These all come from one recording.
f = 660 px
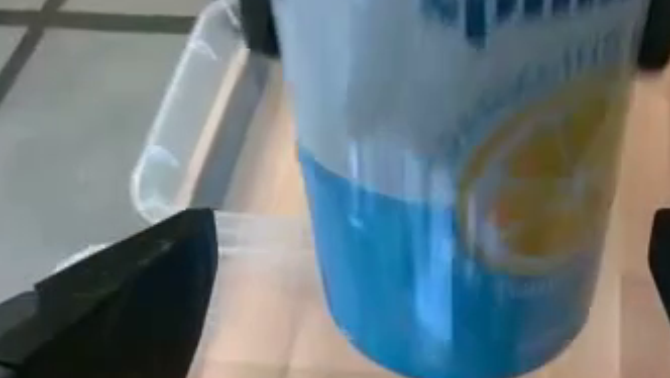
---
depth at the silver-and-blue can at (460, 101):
96 millimeters
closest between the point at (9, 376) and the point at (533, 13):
the point at (9, 376)
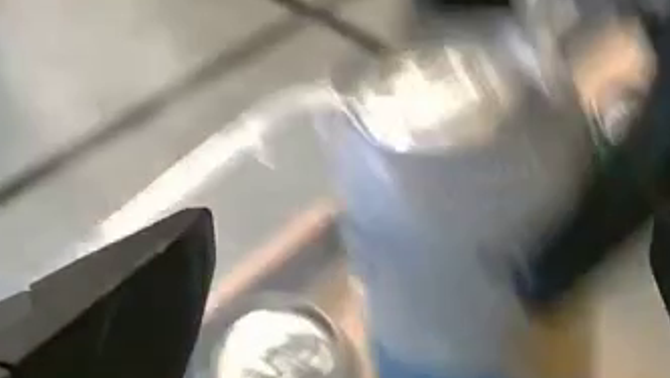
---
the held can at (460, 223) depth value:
146 millimeters
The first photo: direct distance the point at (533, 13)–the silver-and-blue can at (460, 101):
17 millimeters
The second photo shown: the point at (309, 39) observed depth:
2128 millimeters
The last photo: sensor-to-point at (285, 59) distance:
2055 millimeters
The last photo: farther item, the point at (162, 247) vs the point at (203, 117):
the point at (203, 117)
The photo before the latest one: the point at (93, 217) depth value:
1681 millimeters
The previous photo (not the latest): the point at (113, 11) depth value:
2082 millimeters
